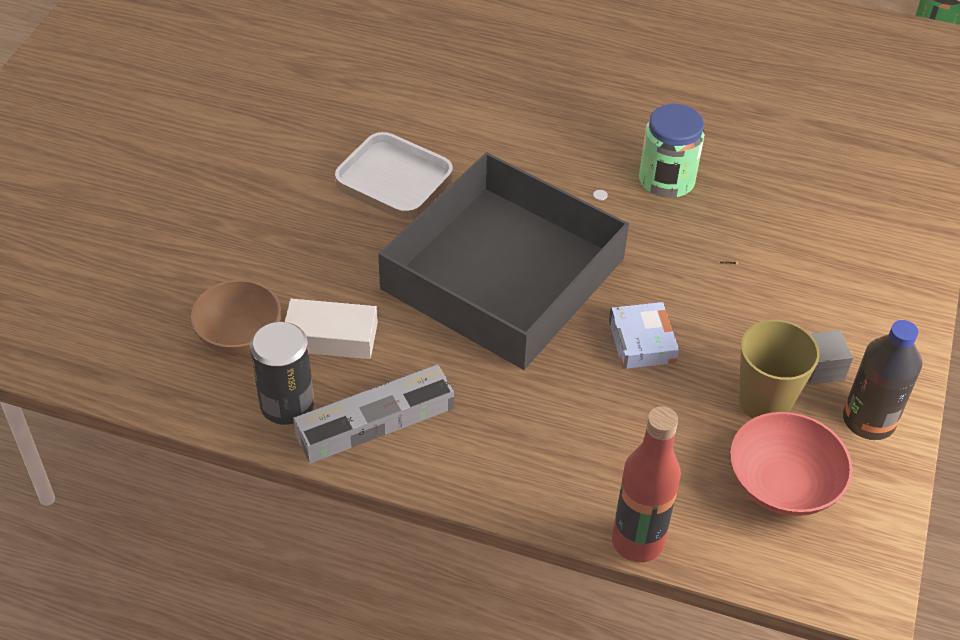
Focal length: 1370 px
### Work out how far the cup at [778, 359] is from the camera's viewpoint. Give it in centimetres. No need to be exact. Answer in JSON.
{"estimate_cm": 168}

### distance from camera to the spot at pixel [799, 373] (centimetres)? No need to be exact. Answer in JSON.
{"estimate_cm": 166}

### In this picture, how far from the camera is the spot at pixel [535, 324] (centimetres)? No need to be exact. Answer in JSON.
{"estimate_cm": 168}

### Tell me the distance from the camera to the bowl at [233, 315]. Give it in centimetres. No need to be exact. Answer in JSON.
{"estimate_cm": 176}

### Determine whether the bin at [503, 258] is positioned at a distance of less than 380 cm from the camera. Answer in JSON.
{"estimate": true}

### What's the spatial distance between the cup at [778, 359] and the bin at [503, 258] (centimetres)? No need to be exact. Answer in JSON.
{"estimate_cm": 39}

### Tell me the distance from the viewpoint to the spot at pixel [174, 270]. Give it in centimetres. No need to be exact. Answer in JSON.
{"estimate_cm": 182}

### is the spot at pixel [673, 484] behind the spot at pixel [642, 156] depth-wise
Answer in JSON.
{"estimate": false}

